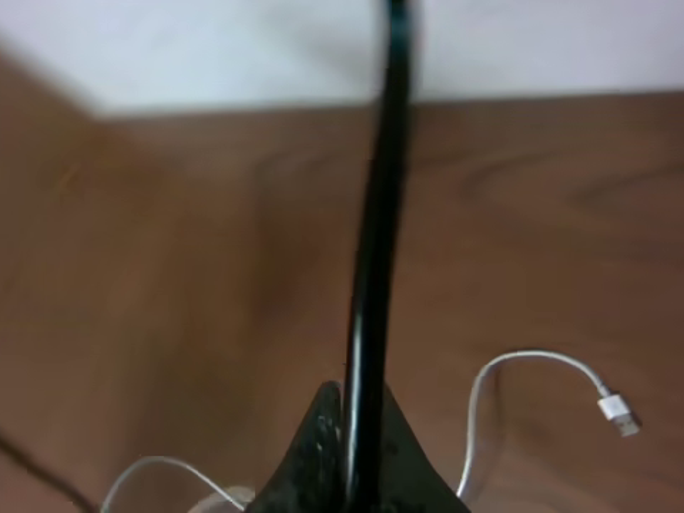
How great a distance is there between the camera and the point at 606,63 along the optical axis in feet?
1.245

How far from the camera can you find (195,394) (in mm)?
520

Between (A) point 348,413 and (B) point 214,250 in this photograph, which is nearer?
(A) point 348,413

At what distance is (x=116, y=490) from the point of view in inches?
20.70

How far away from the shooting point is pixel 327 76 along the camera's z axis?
0.545m

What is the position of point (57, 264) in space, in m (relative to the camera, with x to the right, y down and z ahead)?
(-0.490, 0.014, 0.792)

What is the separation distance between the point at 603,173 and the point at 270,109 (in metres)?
0.438

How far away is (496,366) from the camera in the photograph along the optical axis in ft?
1.216

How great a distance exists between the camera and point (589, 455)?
12.53 inches

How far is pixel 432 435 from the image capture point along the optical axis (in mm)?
376

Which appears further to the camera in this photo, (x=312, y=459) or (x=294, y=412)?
(x=294, y=412)

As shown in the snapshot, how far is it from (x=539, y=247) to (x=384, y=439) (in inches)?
14.15

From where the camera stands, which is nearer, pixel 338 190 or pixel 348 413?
pixel 348 413

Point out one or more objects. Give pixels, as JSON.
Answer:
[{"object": "cord", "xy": [375, 214]}]

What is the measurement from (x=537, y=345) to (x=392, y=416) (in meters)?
0.322

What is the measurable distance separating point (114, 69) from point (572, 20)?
2.229ft

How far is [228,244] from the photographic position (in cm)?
58.7

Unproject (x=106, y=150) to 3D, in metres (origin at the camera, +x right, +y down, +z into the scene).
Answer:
(-0.441, -0.198, 0.859)
